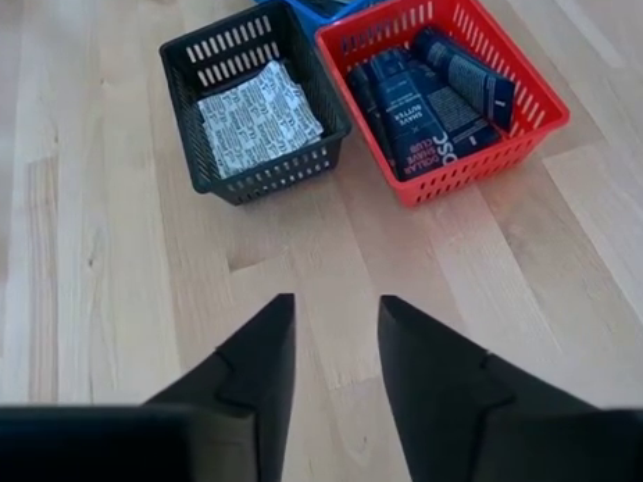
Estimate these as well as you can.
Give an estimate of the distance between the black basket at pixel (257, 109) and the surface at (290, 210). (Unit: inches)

3.7 inches.

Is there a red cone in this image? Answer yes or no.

No.

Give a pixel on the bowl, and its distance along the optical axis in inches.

Not found.

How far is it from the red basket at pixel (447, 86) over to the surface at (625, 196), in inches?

5.5 inches.

